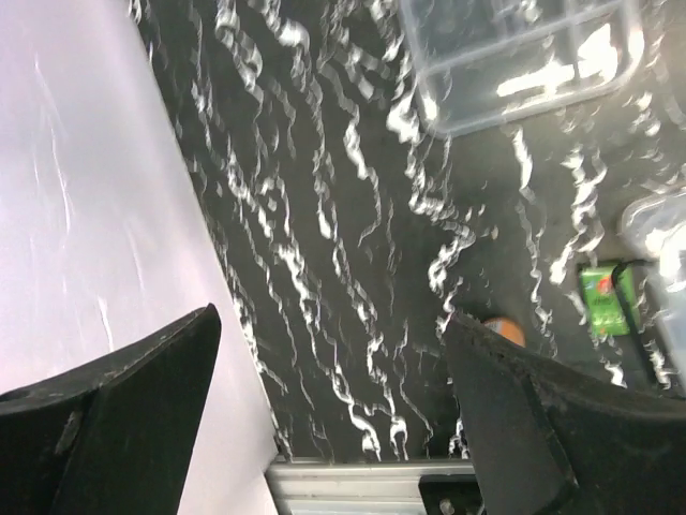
- Ranking the spot at [474, 162] and the spot at [20, 406] by distance from the camera, which comes out farther?
- the spot at [474, 162]
- Ranking the spot at [467, 405] and the spot at [89, 145] by distance from the camera, which comes out farther?
- the spot at [89, 145]
- What's the depth of the spot at [411, 263] in this frame? Roughly is fine.
- approximately 42 cm
- Please tell me the depth of the spot at [304, 297] as seen from the camera. Roughly is fine.
- approximately 47 cm
- Guess how far the spot at [308, 209] is from the lens. Roughly is fine.
- approximately 45 cm
- Between the spot at [304, 297] and the spot at [467, 405], how far is it? Roughly is fine.
- approximately 36 cm
- Distance of the spot at [474, 162] relative to the spot at [308, 209]? Roughly is fine.
- approximately 17 cm
